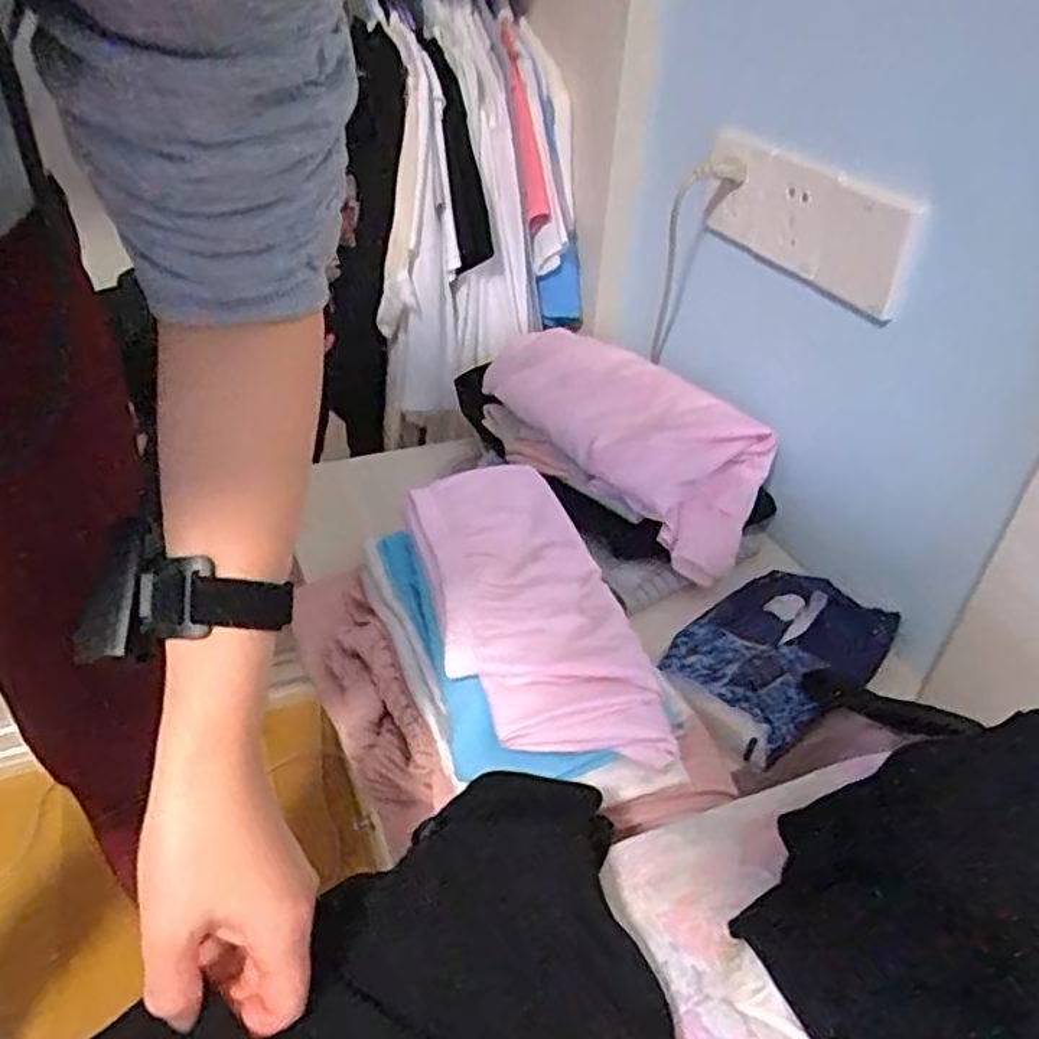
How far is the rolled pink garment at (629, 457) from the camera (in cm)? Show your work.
Opposite edges: (490, 362), (749, 517)
True size ≈ 30.3 cm
Apparent size = √((749 - 490)² + (517 - 362)²) = 302 px
Focal length ≈ 820 px
Distance from the camera = focal length × true size / apparent size = 820 × 30.3 / 302 = 82.3 cm
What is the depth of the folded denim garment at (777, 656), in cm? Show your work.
Opposite edges: (726, 749), (893, 611)
True size ≈ 17.8 cm
Apparent size = √((893 - 726)² + (749 - 611)²) = 217 px
Distance from the camera = focal length × true size / apparent size = 820 × 17.8 / 217 = 67.3 cm
